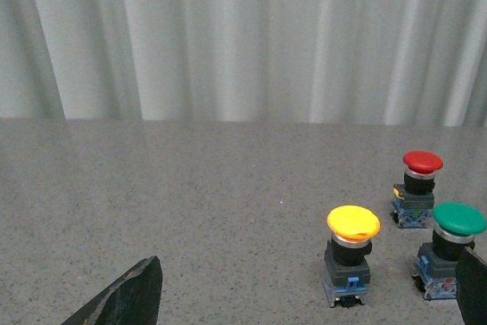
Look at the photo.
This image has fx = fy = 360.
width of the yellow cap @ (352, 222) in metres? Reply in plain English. The yellow cap @ (352, 222) has a width of 0.038 metres.
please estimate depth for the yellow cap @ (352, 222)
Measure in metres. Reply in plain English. The z-distance from the camera to the yellow cap @ (352, 222) is 0.259 metres.
